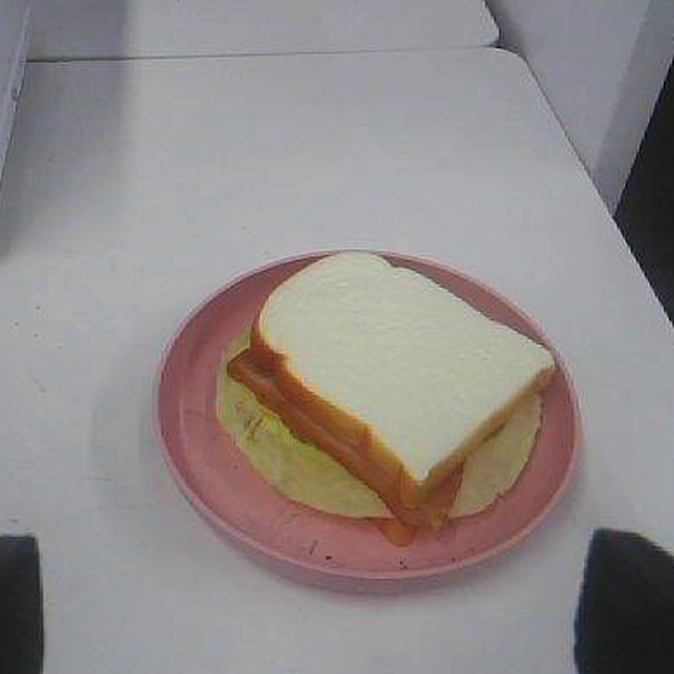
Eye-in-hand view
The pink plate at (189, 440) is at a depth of 43.0cm.
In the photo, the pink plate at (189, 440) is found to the left of the gripper.
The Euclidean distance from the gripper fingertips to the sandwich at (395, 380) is 28.6cm.
